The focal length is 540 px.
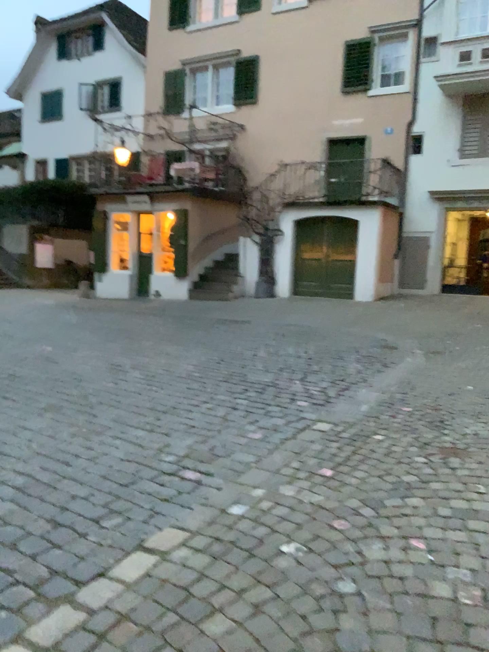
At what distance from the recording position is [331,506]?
2.62m

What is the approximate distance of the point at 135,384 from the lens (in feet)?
16.0

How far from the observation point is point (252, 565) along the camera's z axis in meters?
2.14

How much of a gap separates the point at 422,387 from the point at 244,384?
1630 mm

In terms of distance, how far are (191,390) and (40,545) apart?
2549 millimetres

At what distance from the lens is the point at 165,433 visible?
3717 millimetres

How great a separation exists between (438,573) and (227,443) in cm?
171

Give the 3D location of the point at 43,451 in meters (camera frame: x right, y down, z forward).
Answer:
(-1.23, 0.81, 3.33)

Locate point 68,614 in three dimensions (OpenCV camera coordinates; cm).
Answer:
(-61, 103, 189)

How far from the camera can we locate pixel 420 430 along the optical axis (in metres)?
3.75

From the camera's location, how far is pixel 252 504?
2.66 m

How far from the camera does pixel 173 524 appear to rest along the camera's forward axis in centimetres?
246

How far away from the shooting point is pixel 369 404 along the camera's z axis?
14.4ft

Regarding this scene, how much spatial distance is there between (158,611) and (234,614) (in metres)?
0.27

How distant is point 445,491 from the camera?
2.76 metres

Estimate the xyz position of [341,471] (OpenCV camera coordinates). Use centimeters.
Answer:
(55, 86, 305)

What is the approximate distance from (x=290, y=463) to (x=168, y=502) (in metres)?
0.81
